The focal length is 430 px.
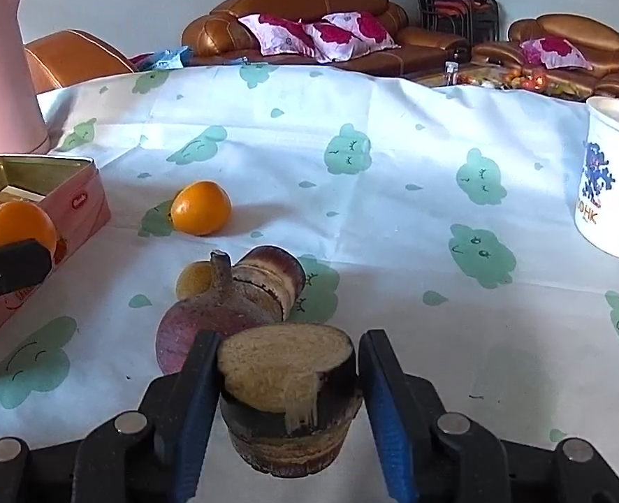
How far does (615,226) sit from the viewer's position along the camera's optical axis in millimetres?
247

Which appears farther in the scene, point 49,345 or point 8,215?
point 49,345

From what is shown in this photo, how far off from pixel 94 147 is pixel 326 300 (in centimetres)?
34.5

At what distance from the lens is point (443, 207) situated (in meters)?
0.312

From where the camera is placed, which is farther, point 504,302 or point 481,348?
point 504,302

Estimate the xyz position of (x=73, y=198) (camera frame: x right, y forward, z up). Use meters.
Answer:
(-0.162, 0.263, 0.035)

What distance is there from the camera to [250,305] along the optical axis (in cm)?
17.4

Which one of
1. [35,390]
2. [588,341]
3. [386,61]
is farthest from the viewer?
[386,61]

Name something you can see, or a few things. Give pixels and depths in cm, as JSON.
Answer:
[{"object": "sugarcane stub", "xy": [288, 396], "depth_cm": 9.5}]

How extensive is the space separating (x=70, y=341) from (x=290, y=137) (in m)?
0.278

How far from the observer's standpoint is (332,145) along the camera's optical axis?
0.392 meters

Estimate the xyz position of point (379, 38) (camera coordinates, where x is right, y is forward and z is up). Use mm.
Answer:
(529, 2831, 1548)

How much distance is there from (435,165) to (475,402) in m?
0.240

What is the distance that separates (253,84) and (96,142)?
19.2 centimetres

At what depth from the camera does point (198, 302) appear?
167 millimetres

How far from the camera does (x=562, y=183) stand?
328mm

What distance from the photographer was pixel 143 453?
0.070 meters

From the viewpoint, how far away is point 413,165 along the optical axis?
0.366m
